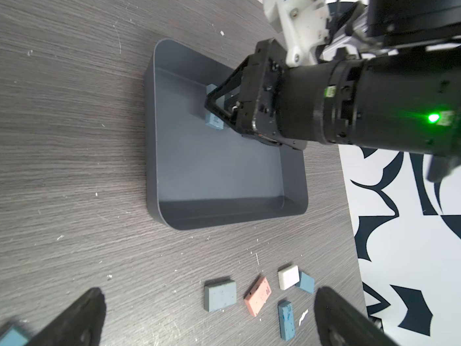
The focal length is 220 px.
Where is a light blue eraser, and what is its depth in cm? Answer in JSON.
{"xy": [305, 284], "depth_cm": 38.5}
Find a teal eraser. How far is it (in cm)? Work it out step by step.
Position in the image: (220, 294)
Opposite edges: (217, 283), (222, 308)
Size in pixels = √((222 − 217)² + (308 − 283)²) = 25 px
True size ≈ 2.9 cm
Distance from the camera = focal length × true size / size in pixels = 220 × 2.9 / 25 = 25.5 cm
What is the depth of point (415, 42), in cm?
10.6
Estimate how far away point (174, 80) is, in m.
0.277
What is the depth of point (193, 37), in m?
0.311
